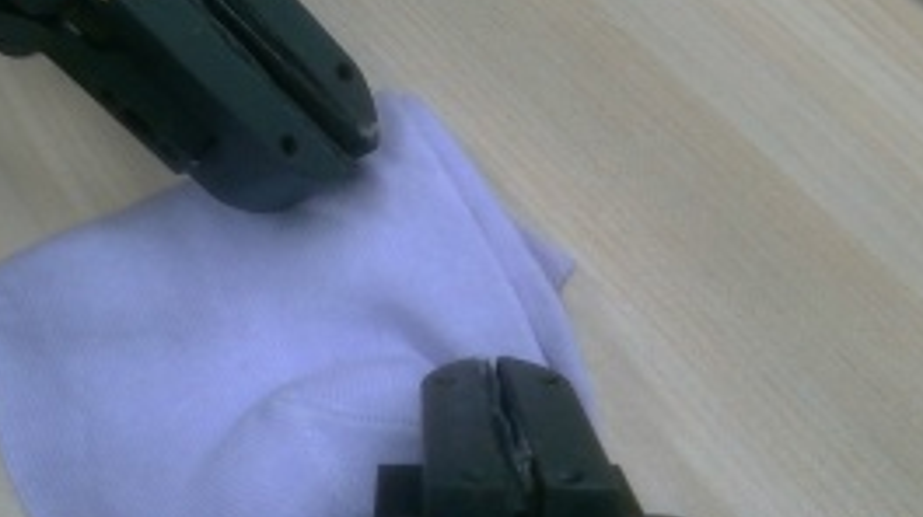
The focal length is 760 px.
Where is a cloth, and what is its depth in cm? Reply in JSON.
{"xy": [204, 340], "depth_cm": 11.8}
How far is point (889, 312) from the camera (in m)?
0.136
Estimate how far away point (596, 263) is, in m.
0.142
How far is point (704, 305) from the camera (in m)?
0.138
